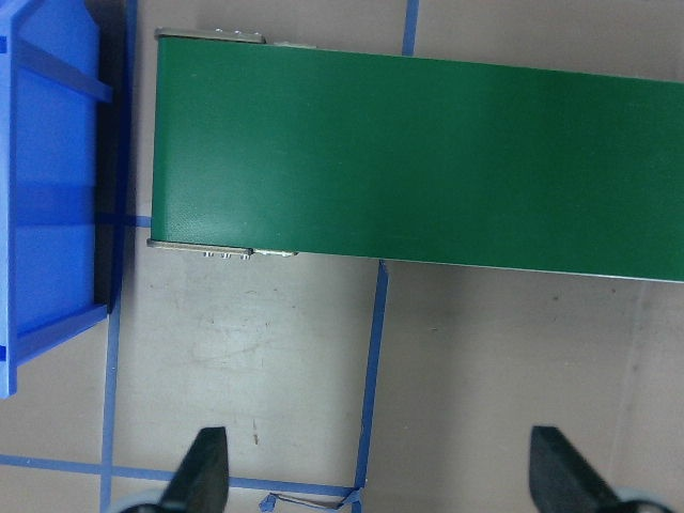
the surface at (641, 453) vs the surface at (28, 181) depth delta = 14.3 cm
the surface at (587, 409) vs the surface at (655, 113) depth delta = 9.8 cm
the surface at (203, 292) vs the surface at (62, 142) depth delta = 8.0 cm
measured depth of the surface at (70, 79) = 35.7 cm
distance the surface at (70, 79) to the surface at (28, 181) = 8.3 cm
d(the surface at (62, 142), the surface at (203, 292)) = 16.4 cm
